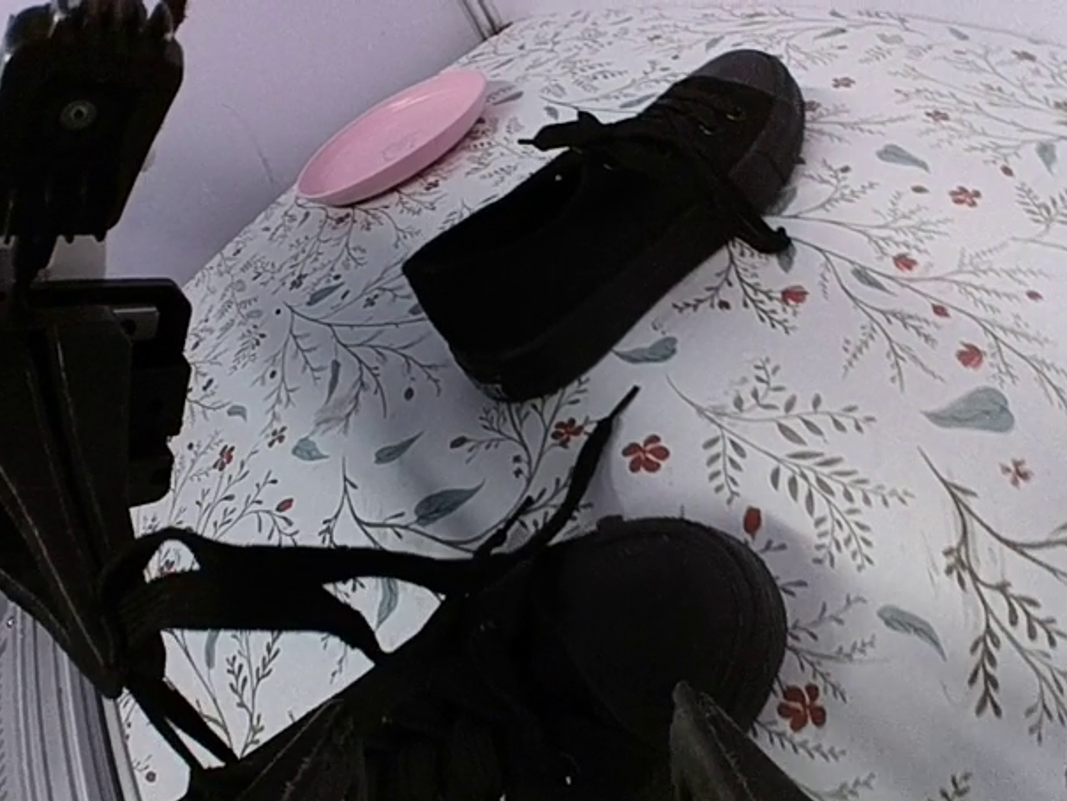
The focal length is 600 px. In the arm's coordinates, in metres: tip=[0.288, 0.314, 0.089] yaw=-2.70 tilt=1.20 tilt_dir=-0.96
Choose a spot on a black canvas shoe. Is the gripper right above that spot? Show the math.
Black canvas shoe: pixel (512, 727)
Going straight down, the gripper lands at: (590, 758)
Offset right in the image ≈ -0.017 m
Offset up in the image ≈ 0.008 m
Image right, in the arm's axes = (cos(yaw), sin(yaw)) = (cos(-2.70), sin(-2.70)) = (-0.904, -0.427)
Image up, in the arm's axes = (-sin(yaw), cos(yaw)) = (0.427, -0.904)
Move = offset right × image right + offset up × image up = -0.017 × (-0.904, -0.427) + 0.008 × (0.427, -0.904) = (0.019, 0.000) m
New position = tip + move = (0.288, 0.314) + (0.019, 0.000) = (0.307, 0.314) m
Length of the move = √(0.019² + 0.000²) = 0.019 m
Lined up (within 0.02 m)? 0.019 < 0.02, so yes
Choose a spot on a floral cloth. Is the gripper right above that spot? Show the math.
Floral cloth: pixel (852, 404)
Going straight down, the gripper lands at: (590, 758)
Offset right in the image ≈ 0.096 m
Offset up in the image ≈ 0.103 m
Image right, in the arm's axes = (cos(yaw), sin(yaw)) = (cos(-2.70), sin(-2.70)) = (-0.904, -0.427)
Image up, in the arm's axes = (-sin(yaw), cos(yaw)) = (0.427, -0.904)
Move = offset right × image right + offset up × image up = 0.096 × (-0.904, -0.427) + 0.103 × (0.427, -0.904) = (-0.043, -0.134) m
New position = tip + move = (0.288, 0.314) + (-0.043, -0.134) = (0.245, 0.180) m
Length of the move = √((-0.043)² + (-0.134)²) = 0.141 m
Lined up (within 0.02 m)? 0.141 ≥ 0.02, so no
